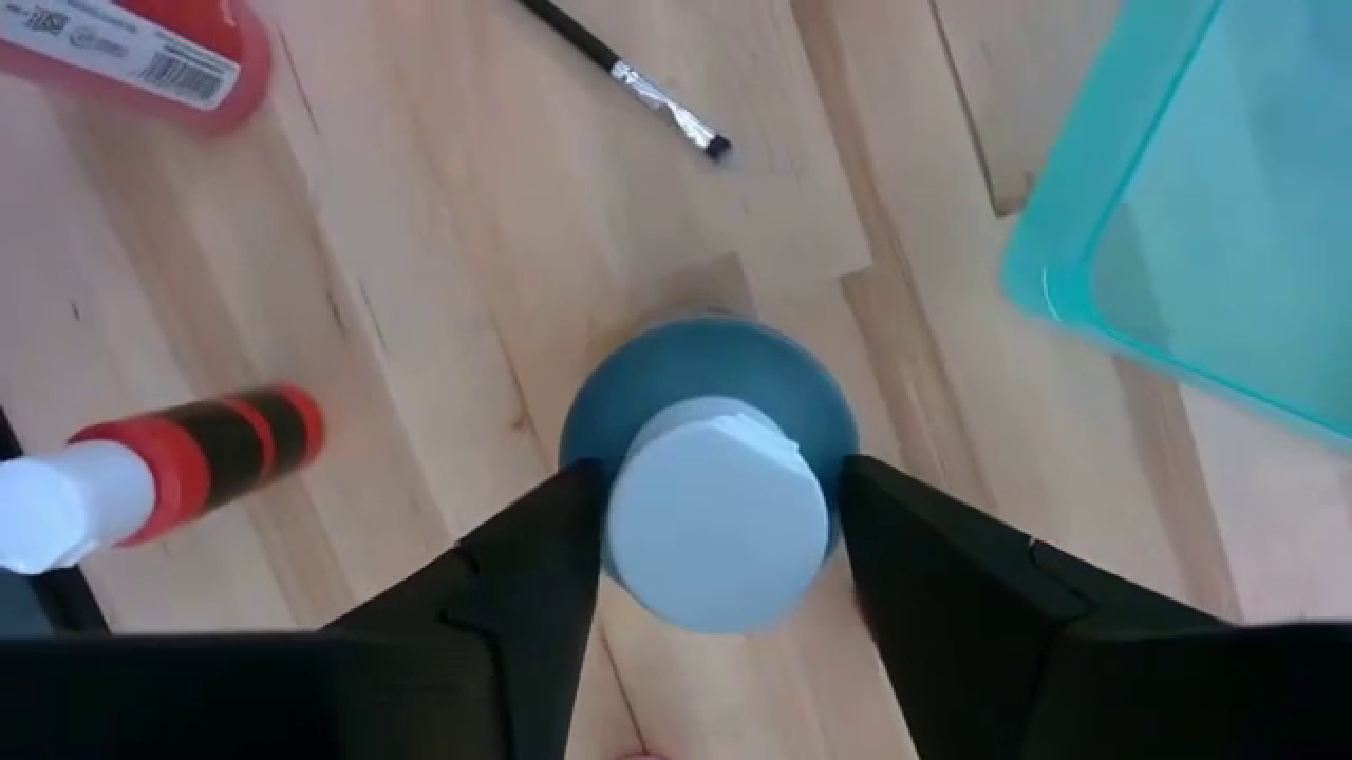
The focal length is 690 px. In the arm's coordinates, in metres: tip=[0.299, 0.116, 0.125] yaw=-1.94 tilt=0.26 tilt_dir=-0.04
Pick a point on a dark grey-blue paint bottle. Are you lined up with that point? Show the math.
Dark grey-blue paint bottle: at (708, 497)
Going straight down, the gripper lands at: (738, 494)
Offset right in the picture ≈ -0.004 m
Offset up in the picture ≈ 0.006 m
Picture right, in the arm's axes = (cos(yaw), sin(yaw)) = (cos(-1.94), sin(-1.94)) = (-0.361, -0.933)
Picture up, in the arm's axes = (-sin(yaw), cos(yaw)) = (0.933, -0.361)
Move = offset right · picture right + offset up · picture up = -0.004 · (-0.361, -0.933) + 0.006 · (0.933, -0.361) = (0.007, 0.002) m
Goal = tip + move = (0.299, 0.116) + (0.007, 0.002) = (0.306, 0.118) m
Distance to move = √(0.007² + 0.002²) = 0.007 m
Lined up (within 0.02 m)? 0.007 < 0.02, so yes
